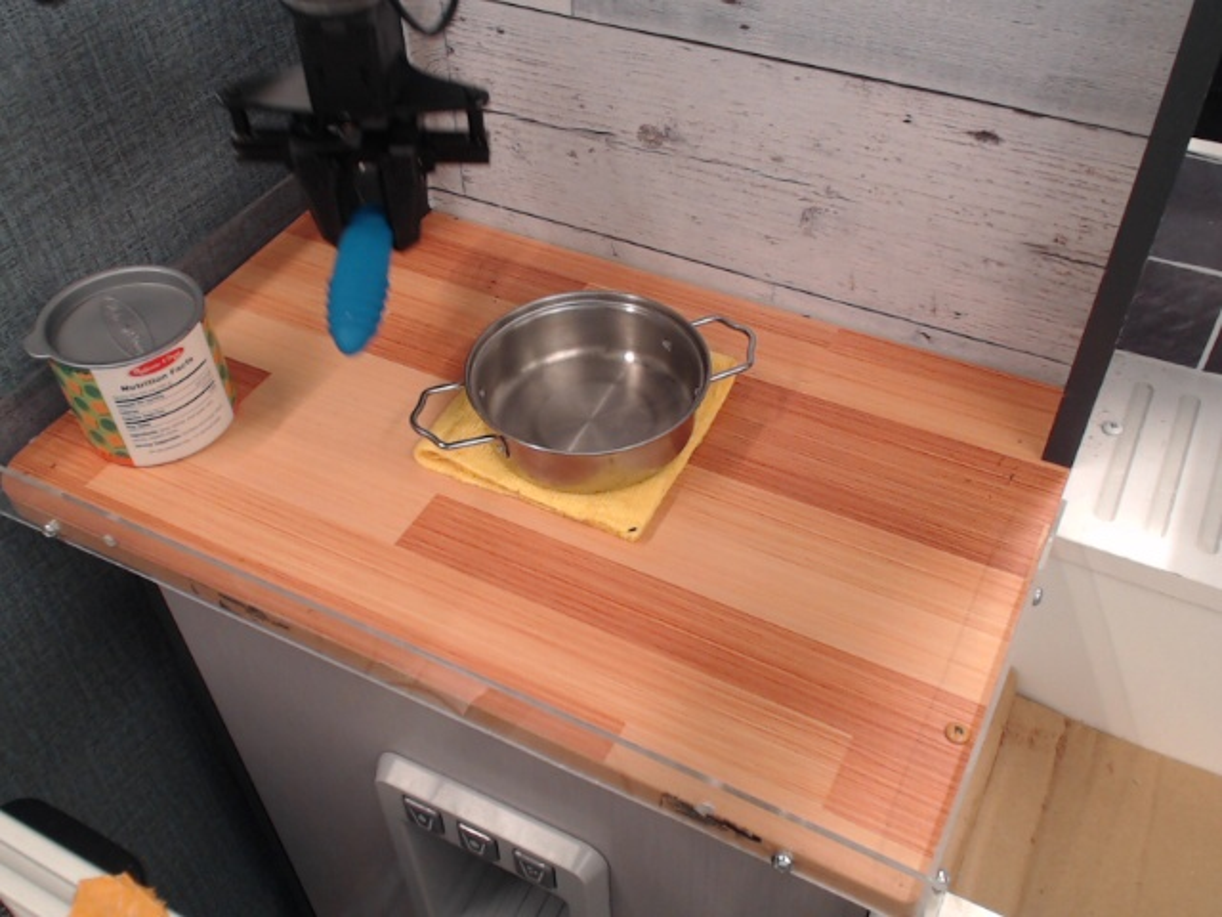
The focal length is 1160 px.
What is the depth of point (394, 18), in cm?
44.4
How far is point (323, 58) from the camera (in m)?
0.418
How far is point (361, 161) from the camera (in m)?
0.459
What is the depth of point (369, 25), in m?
0.408
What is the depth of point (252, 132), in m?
0.455
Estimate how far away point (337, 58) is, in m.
0.418
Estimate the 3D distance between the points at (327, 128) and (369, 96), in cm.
3.7
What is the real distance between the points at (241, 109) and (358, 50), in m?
0.057
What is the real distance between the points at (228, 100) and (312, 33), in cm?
5.1
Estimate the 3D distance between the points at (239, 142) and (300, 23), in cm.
6.5
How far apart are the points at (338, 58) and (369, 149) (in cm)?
4.4
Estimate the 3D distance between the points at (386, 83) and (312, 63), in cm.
2.7
